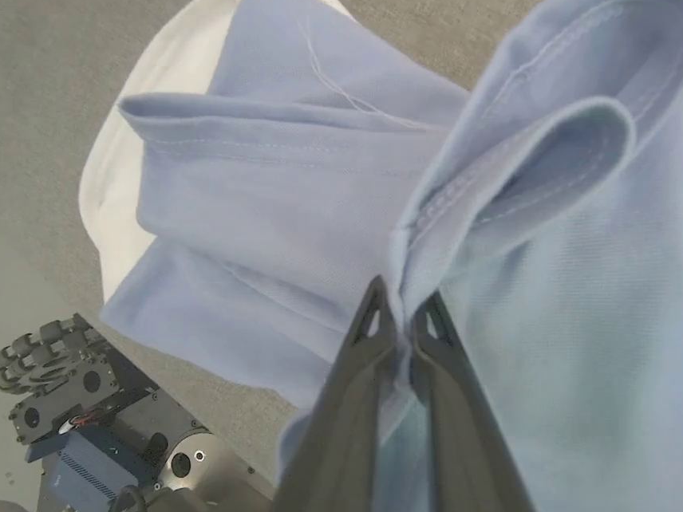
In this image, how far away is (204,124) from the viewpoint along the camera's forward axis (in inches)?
7.16

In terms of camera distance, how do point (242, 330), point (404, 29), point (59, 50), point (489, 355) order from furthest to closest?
point (59, 50), point (242, 330), point (404, 29), point (489, 355)

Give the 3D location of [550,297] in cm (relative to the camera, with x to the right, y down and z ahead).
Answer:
(7.7, 1.5, 13.6)

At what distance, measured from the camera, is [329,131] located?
16.9 cm

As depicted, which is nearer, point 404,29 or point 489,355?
point 489,355

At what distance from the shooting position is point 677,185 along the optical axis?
0.128m

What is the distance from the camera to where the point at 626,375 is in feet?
0.438

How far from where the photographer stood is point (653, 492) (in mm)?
138

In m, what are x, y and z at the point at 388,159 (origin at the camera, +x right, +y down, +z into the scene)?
(0.020, -0.040, 0.159)

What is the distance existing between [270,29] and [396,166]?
0.087 m

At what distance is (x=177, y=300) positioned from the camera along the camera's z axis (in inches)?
8.03

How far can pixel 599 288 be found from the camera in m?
0.133

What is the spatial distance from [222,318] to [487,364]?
0.124 m

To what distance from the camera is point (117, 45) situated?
208 millimetres

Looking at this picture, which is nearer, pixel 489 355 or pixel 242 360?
pixel 489 355

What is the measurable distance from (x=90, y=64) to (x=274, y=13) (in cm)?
10.8

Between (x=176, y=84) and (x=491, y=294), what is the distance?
0.180m

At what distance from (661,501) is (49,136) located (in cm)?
33.9

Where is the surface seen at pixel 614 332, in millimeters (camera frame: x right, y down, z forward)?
(100, 28, 133)

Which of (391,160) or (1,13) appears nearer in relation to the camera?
(391,160)

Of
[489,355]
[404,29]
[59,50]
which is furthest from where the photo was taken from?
[59,50]

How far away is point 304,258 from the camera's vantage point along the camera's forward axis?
168mm
